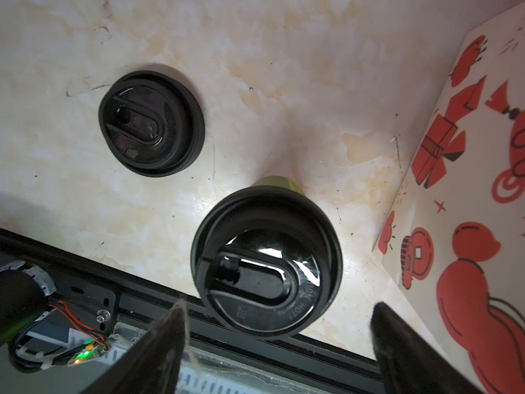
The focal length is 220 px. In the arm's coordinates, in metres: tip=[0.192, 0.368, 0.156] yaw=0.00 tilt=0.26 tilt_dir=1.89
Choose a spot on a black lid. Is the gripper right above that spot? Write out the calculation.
Black lid: pixel (265, 262)
Where the gripper would land: (280, 281)
Error right in the image ≈ -0.008 m
Error up in the image ≈ 0.010 m
Image right, in the arm's axes = (cos(yaw), sin(yaw)) = (cos(0.00), sin(0.00)) = (1.000, 0.000)
Image up, in the arm's axes = (-sin(yaw), cos(yaw)) = (0.000, 1.000)
Move = error right × image right + error up × image up = -0.008 × (1.000, 0.000) + 0.010 × (0.000, 1.000) = (-0.008, 0.010) m
Target = tip + move = (0.192, 0.368) + (-0.008, 0.010) = (0.184, 0.378) m
Length of the move = √((-0.008)² + 0.010²) = 0.013 m
Lined up (within 0.02 m)? 0.013 < 0.02, so yes
